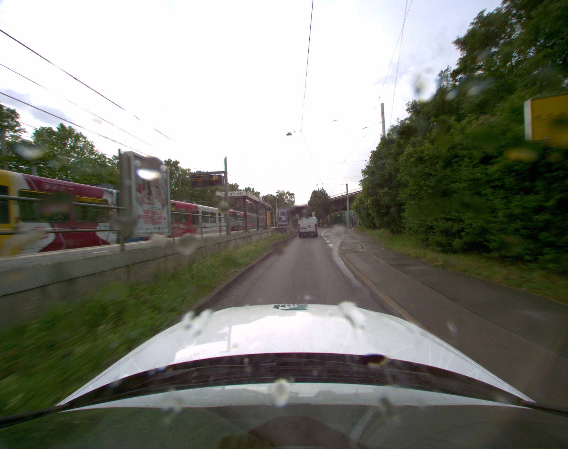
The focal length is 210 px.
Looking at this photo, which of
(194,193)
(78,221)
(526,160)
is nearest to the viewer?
(526,160)

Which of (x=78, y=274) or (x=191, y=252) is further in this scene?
(x=191, y=252)

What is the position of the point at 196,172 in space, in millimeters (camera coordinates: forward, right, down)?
(10955, -4718, -2563)

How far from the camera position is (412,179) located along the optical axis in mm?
7500

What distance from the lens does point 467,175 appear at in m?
5.28

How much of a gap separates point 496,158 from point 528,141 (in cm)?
183

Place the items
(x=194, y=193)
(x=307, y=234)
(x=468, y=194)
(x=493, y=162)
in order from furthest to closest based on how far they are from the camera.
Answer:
(x=194, y=193)
(x=307, y=234)
(x=468, y=194)
(x=493, y=162)

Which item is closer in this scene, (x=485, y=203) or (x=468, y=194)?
(x=485, y=203)

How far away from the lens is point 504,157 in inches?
174

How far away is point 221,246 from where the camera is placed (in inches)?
368

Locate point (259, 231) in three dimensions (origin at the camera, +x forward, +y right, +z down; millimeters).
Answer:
(17676, -2409, 664)

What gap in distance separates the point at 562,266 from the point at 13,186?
14.9 m

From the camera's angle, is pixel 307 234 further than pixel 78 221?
Yes

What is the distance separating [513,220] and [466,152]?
78.6 inches

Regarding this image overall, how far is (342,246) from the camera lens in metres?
12.5

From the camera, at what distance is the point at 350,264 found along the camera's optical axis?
720cm

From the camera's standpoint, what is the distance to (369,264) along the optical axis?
269 inches

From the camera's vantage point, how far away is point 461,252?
653 cm

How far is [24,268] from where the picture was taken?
8.77 feet

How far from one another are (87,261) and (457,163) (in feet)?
28.3

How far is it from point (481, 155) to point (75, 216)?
1411 cm

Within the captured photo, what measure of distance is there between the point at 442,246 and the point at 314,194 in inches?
2286

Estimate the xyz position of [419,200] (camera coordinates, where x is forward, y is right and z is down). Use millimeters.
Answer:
(8436, 5213, -870)
